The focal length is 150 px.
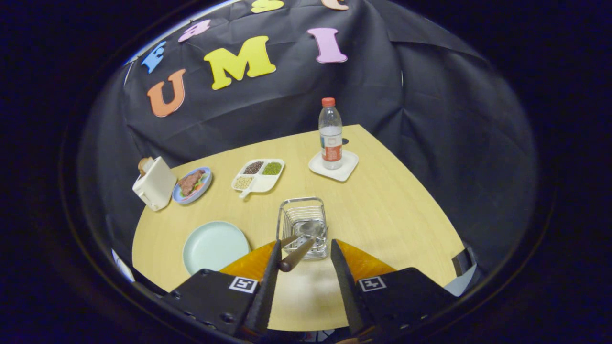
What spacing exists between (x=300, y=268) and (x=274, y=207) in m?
0.187

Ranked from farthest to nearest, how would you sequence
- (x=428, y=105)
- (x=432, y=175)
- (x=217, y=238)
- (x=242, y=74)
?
(x=432, y=175), (x=242, y=74), (x=428, y=105), (x=217, y=238)

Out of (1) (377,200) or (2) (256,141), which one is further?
(2) (256,141)

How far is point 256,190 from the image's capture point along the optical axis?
0.417 metres

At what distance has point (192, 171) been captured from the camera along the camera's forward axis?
20.49 inches

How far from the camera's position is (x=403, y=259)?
0.201 m

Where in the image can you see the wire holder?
(303, 224)

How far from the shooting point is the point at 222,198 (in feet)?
1.383

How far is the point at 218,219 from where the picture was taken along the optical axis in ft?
1.156

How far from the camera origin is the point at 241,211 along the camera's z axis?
1.212 feet

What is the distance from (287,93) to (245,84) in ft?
0.770

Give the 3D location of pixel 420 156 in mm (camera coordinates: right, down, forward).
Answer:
(649, -126, 725)

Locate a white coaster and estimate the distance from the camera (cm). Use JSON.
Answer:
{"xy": [344, 169], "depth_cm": 44.3}

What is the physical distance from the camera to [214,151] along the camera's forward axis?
79.2 cm

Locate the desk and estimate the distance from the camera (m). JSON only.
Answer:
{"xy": [382, 210], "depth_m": 0.311}

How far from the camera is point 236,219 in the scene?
348 mm

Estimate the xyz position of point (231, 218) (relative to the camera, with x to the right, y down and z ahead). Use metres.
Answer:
(-0.206, 0.129, 0.352)

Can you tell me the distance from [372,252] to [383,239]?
0.039 meters

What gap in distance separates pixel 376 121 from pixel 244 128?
0.759 m

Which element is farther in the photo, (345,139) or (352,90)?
(352,90)
